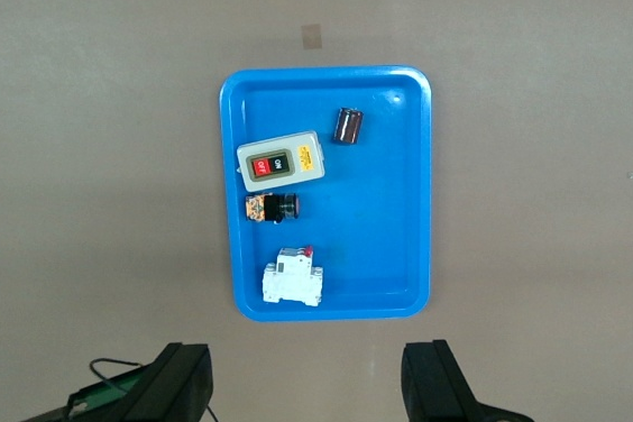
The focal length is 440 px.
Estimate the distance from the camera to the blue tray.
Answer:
0.594 m from the camera.
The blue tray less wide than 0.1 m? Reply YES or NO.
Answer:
NO
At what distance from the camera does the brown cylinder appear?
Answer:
The depth is 0.543 m.
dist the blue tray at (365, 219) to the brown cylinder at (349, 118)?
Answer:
Looks like 0.140 m.
